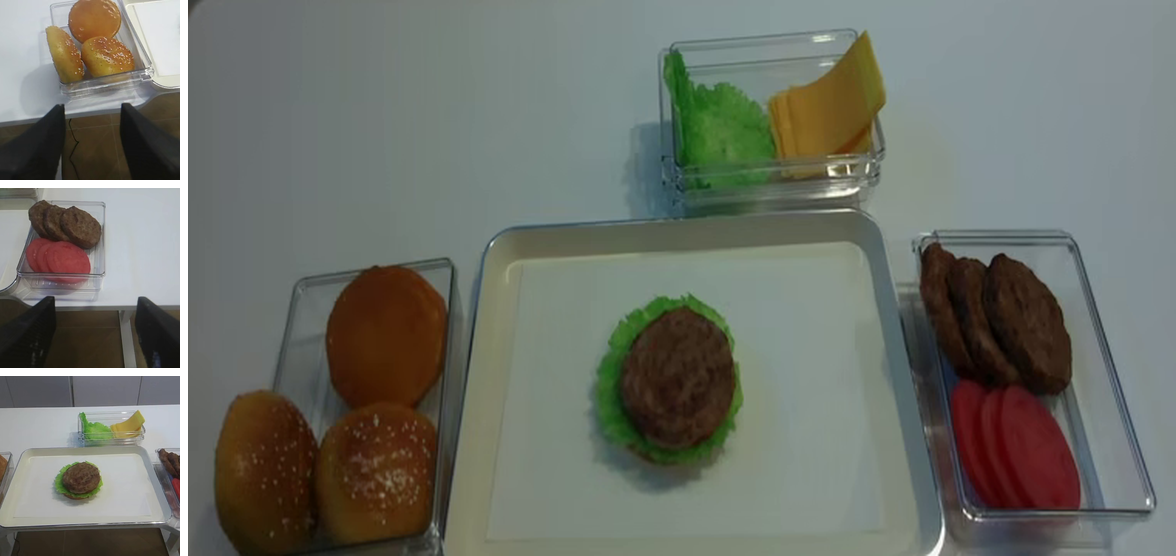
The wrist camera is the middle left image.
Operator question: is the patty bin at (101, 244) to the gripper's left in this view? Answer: no
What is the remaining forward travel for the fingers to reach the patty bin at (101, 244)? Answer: Still 0.266 metres.
